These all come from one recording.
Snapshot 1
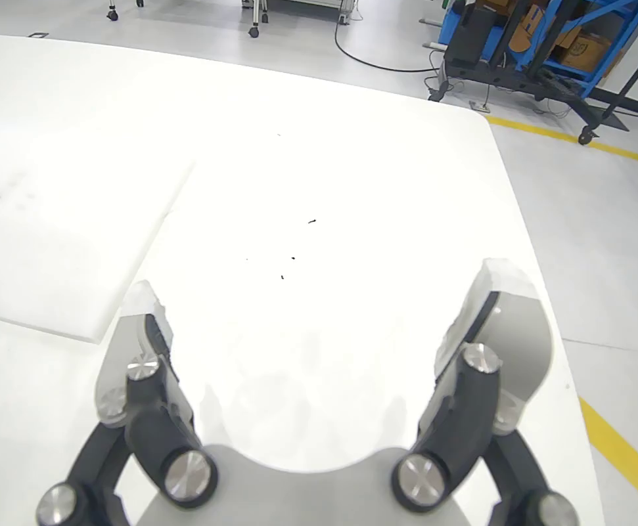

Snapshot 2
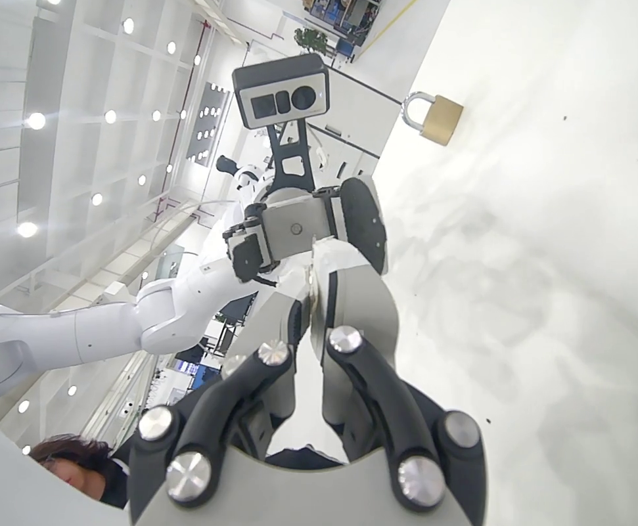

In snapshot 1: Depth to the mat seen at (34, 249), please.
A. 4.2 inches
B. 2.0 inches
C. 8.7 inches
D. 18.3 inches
C.
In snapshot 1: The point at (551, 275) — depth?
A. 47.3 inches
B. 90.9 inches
A.
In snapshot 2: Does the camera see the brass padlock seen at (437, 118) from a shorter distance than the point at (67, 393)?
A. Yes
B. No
A.
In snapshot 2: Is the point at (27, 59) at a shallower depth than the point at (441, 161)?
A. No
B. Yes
A.
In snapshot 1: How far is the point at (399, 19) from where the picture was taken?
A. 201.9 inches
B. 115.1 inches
B.
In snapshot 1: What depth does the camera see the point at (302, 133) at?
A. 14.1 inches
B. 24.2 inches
A.
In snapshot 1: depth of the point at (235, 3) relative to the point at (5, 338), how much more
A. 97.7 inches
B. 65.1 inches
A.
